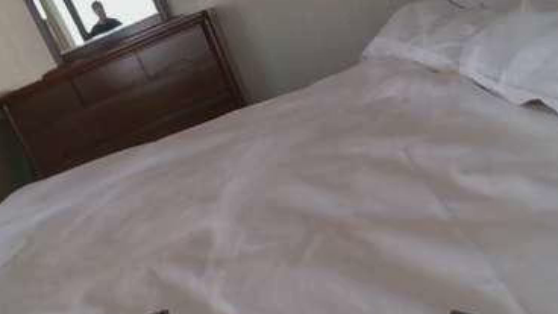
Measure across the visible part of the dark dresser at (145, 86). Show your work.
Real span ≈ 113.3 cm
Edge pixels: (17, 134), (224, 57)
Span in pixels = √((224 - 17)² + (134 - 57)²) = 221 px
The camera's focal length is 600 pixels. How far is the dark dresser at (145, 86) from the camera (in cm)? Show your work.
Depth = focal length · real span / span in pixels = 600 · 113.3 / 221 = 307.6 cm
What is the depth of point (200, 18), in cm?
289.6
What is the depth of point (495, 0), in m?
1.230
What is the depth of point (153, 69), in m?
2.961
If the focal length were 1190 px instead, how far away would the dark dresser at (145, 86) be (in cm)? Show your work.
Depth = focal length · real span / span in pixels = 1190 · 113.3 / 221 = 610.1 cm
